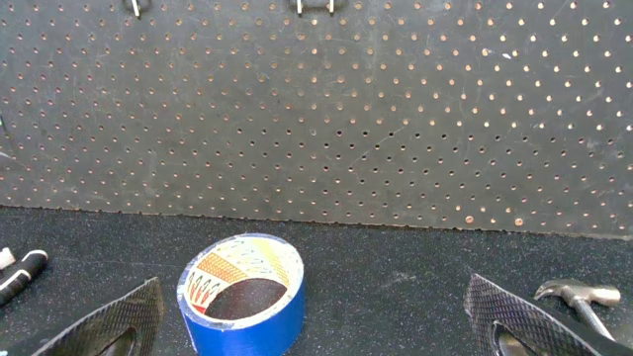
(1) Please tell me the depth of the point at x=165, y=250 as seen from the camera. In cm, please. Reply in plain English.
Solution: Its depth is about 32.9 centimeters.
(2) I'd like the distance from the camera to the point at x=109, y=152. In cm, please. Reply in plain English.
Solution: The camera is 35.8 centimeters from the point at x=109, y=152.
(3) What is the distance between the point at x=109, y=152 and the point at x=312, y=139, measured point to point (cm)? Reply in plain English.
Solution: About 22.8 centimeters.
(4) How far from the camera would you say the point at x=493, y=267 is (cm)? Reply in plain English.
Solution: Roughly 30.2 centimeters.
(5) Give an estimate of the distance between the point at x=165, y=250 and the point at x=516, y=330. In cm, please. Reply in plain English.
Solution: My estimate is 32.5 centimeters.
(6) Please determine how far apart the point at x=441, y=50 and the point at x=67, y=251 are. In cm, please. Reply in plain English.
Solution: Straight line: 41.4 centimeters.
